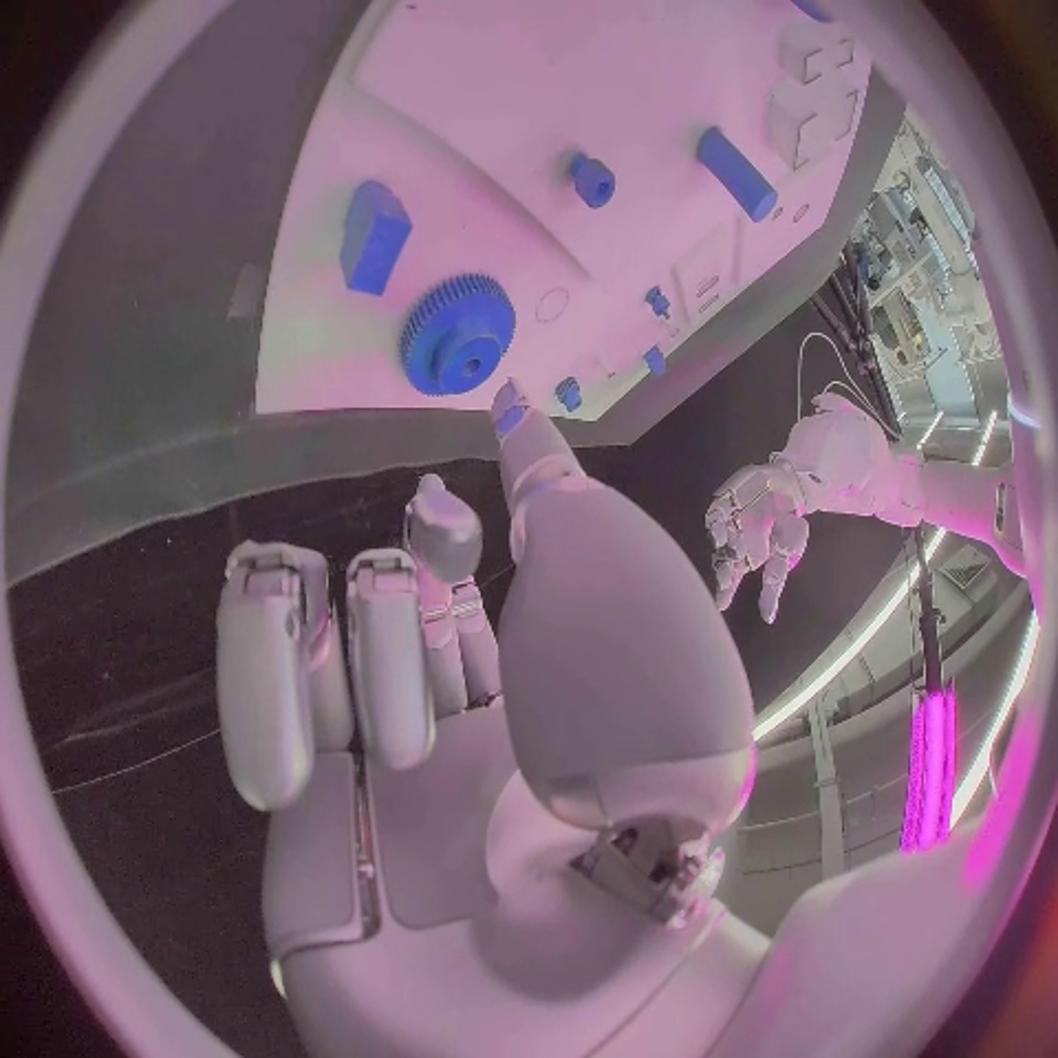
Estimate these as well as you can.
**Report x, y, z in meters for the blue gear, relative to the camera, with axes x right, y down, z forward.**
(-0.027, -0.072, 0.123)

